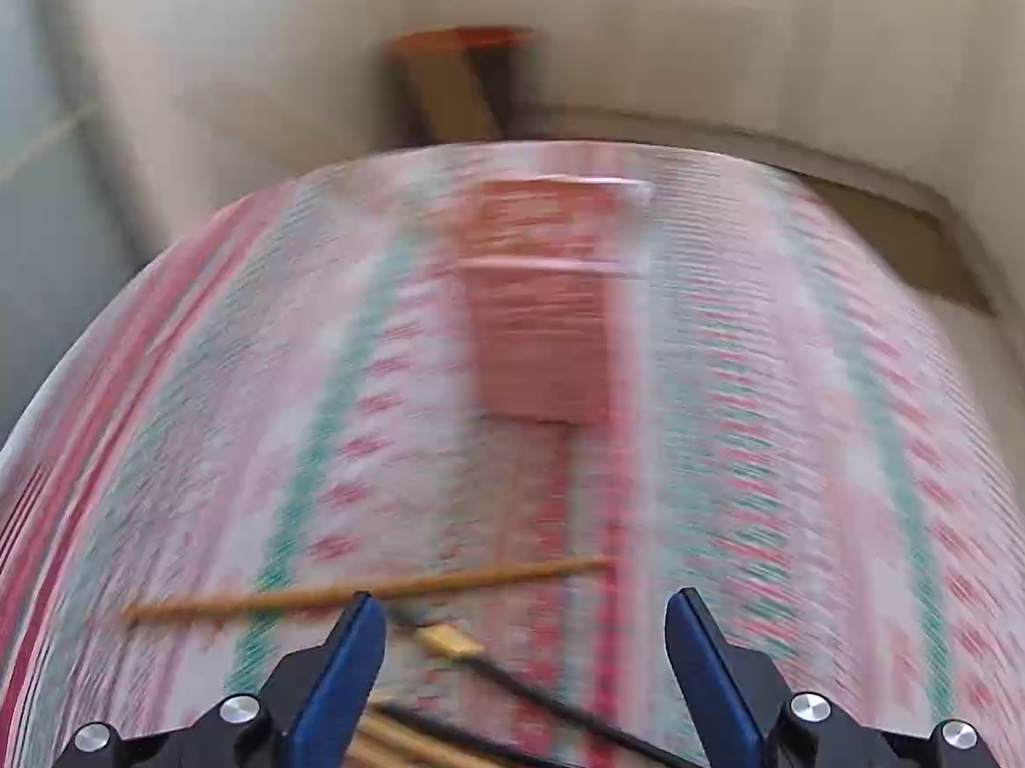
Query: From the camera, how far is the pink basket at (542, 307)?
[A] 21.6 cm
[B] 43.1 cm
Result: [A]
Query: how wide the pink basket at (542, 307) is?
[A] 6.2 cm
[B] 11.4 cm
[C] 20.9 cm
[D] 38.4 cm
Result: [A]
